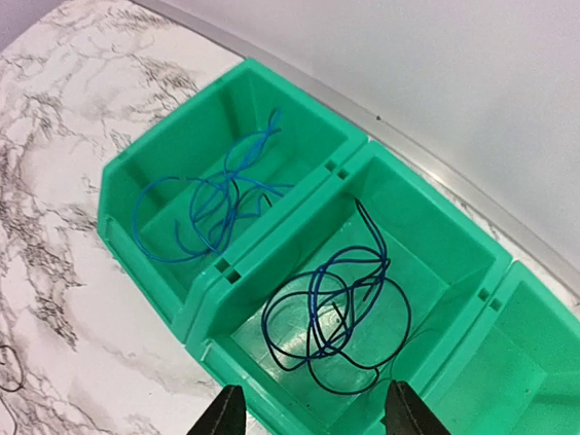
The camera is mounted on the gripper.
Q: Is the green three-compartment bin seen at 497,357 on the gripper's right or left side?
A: right
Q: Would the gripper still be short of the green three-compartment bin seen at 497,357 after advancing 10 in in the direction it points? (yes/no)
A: no
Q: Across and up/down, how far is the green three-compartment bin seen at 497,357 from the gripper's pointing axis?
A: right by 5.7 in, then down by 4.5 in
